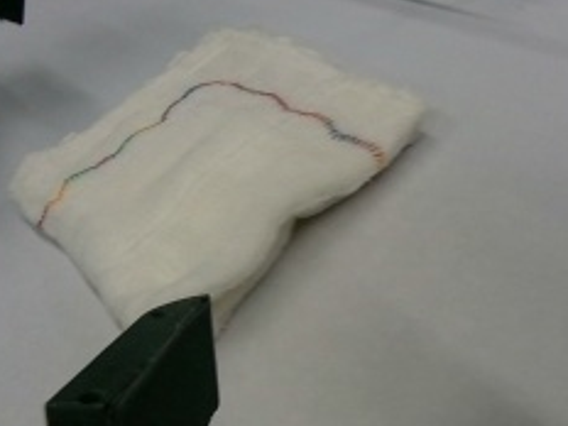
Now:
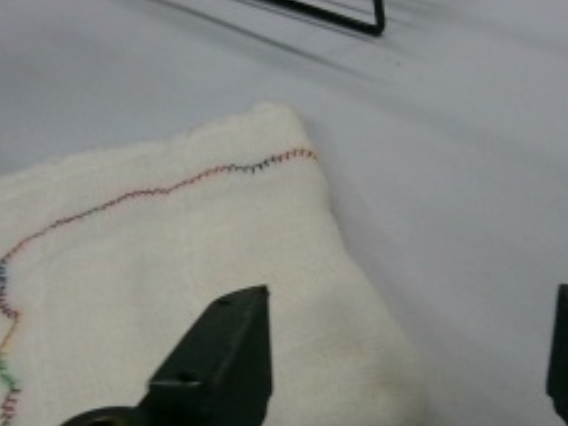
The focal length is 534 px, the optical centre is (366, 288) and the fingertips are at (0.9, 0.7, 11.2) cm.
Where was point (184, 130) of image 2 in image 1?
[348, 74]
